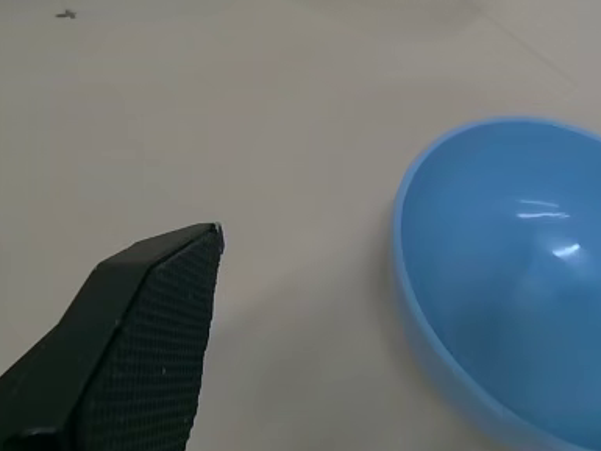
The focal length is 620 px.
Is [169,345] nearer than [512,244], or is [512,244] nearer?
[169,345]

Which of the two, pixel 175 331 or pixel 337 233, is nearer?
pixel 175 331

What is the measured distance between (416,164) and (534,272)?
0.276ft

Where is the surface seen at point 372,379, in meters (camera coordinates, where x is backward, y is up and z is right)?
(-0.228, -0.056, 0.026)

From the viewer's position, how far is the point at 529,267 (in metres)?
0.254

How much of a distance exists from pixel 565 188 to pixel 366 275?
0.094 m

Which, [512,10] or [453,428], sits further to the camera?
[512,10]

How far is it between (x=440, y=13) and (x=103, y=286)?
1.134 ft

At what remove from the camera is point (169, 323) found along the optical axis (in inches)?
3.21

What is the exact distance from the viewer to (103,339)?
0.068m

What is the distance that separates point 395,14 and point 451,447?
0.254 metres

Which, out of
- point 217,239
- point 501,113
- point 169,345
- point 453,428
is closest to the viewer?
point 169,345

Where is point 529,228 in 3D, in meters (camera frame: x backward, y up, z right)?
(-0.258, -0.002, 0.099)

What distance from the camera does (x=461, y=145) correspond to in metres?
0.229

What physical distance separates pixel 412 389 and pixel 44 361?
0.589ft

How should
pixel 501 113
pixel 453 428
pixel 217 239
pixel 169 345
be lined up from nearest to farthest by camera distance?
pixel 169 345 → pixel 217 239 → pixel 453 428 → pixel 501 113

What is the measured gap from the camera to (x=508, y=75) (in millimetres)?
353

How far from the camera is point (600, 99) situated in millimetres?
359

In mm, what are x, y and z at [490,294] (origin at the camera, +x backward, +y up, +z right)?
(-246, -28, 77)

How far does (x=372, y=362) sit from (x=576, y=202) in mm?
114

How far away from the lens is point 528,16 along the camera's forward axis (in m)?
0.394

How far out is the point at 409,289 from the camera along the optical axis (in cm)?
18.0

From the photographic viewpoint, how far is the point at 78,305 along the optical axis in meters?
0.077
